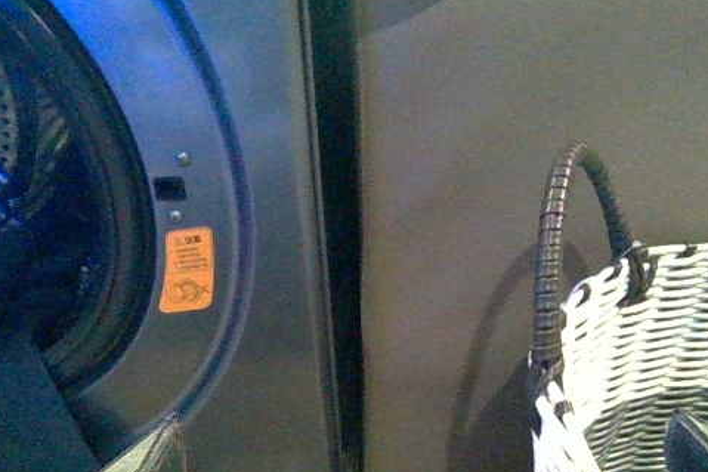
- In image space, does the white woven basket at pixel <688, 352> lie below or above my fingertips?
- above
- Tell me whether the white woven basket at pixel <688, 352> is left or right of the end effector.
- right
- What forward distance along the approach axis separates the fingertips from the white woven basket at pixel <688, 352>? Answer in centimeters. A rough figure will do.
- 27 cm
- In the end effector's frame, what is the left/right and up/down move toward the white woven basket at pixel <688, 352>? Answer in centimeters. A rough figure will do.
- right: 22 cm, then down: 17 cm
